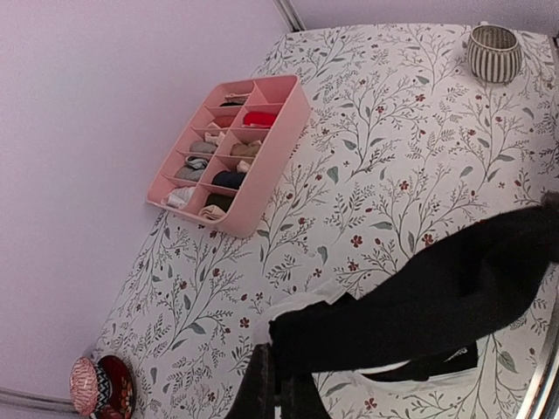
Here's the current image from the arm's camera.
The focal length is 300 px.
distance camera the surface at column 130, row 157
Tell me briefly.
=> 21.2 in from the camera.
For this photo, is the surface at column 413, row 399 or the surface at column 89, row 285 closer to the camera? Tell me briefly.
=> the surface at column 413, row 399
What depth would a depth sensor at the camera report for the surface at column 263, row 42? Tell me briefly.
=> That's 29.0 in.
